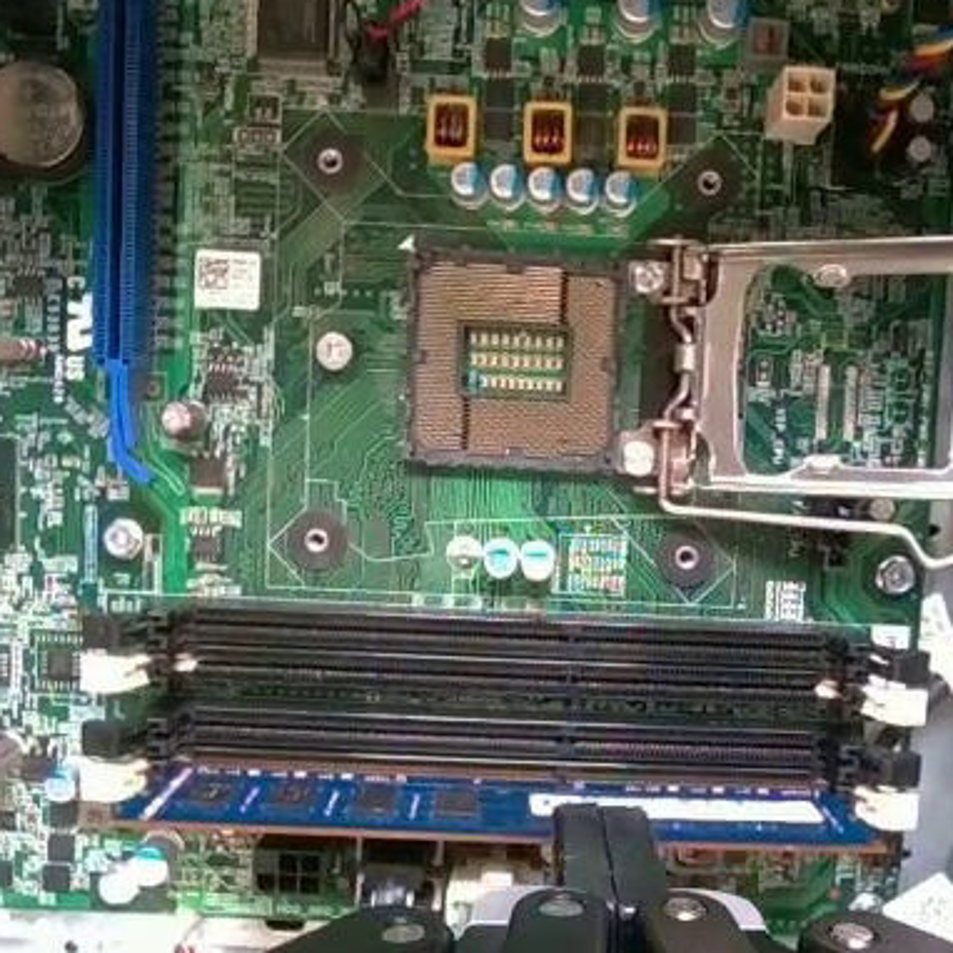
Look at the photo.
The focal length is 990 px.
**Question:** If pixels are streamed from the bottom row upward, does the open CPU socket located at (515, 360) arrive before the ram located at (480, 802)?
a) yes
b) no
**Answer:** b

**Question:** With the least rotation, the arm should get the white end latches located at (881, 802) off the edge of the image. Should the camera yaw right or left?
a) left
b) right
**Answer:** a

